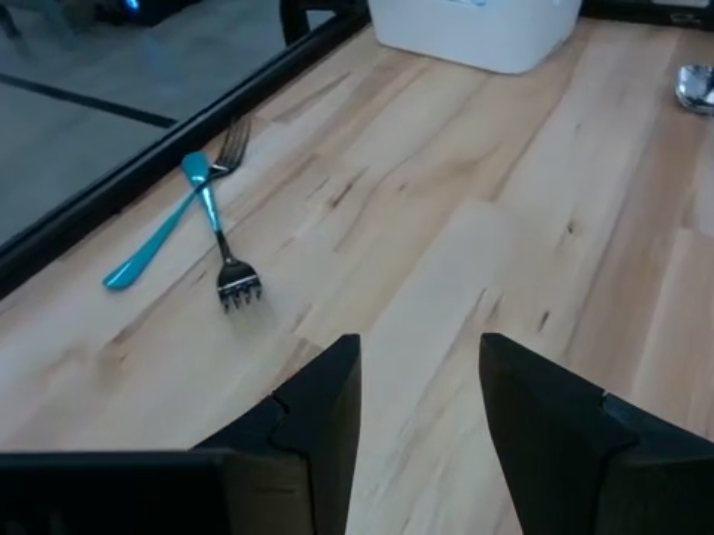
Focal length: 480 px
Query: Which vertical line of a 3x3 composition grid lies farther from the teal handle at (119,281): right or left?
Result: right
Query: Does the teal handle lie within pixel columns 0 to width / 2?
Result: yes
